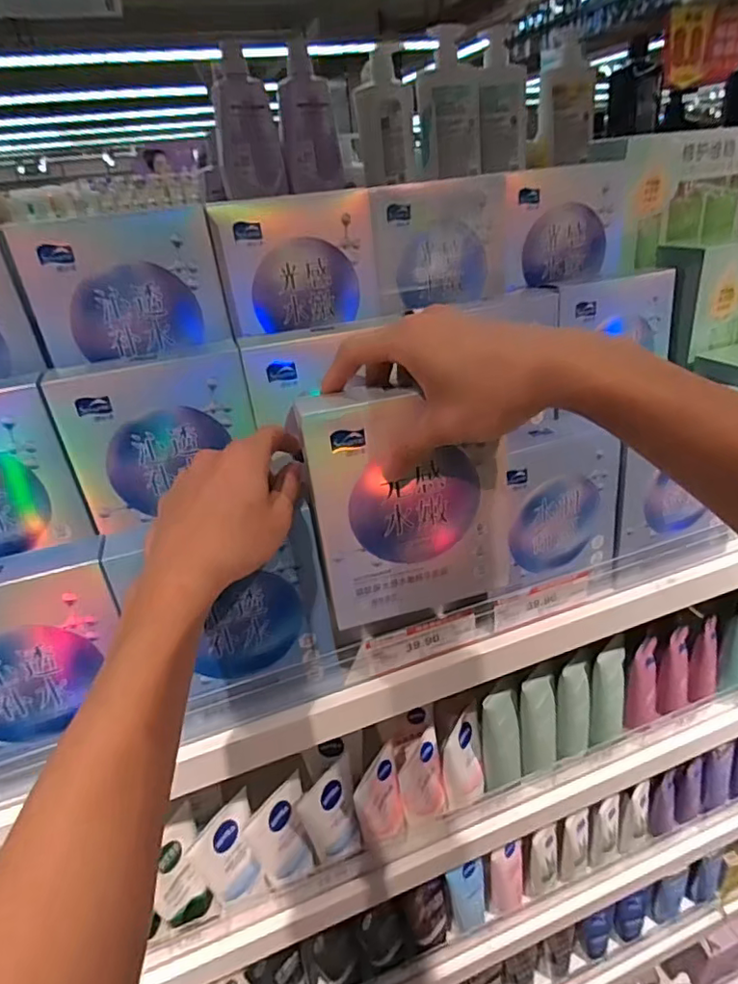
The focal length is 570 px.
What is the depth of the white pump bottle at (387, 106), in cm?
87.2
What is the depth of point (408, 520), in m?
0.398
